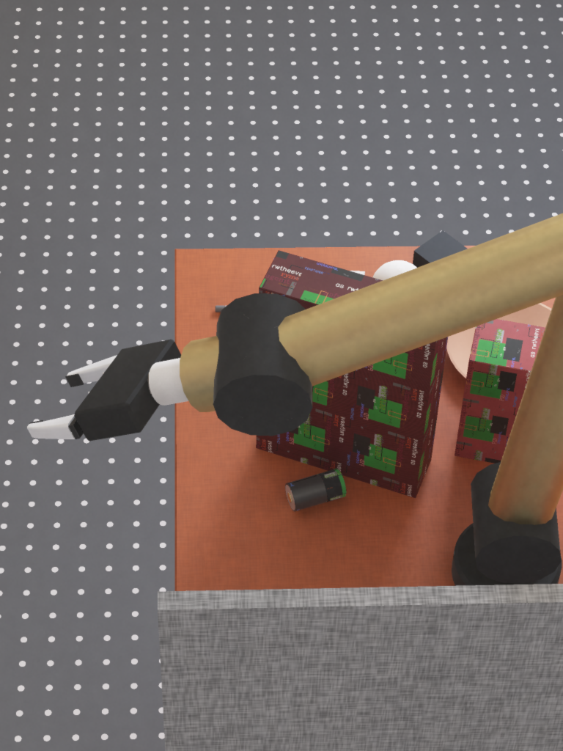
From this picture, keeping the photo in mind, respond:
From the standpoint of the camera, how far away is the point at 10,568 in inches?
121.51

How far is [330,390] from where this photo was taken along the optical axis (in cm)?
203.9

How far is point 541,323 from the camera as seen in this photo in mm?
2282

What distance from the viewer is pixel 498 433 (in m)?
2.119

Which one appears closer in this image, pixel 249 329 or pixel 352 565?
pixel 249 329

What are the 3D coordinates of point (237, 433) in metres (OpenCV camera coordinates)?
(-0.051, 0.066, 2.182)

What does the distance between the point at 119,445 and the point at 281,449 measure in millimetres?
1134

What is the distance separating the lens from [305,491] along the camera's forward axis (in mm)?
2093

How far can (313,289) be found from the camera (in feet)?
6.415

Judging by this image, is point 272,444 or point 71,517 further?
point 71,517

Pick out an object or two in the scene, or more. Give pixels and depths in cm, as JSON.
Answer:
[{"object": "battery", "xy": [315, 490], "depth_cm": 209.6}]

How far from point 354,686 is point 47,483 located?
143.4 centimetres

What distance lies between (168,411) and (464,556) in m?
1.328

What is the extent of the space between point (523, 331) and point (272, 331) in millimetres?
459

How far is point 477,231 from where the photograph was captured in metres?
3.592

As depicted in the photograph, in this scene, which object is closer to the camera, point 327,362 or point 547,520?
point 327,362

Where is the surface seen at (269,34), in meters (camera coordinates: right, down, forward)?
(-0.025, -0.709, 3.938)

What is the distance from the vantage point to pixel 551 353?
1.748m
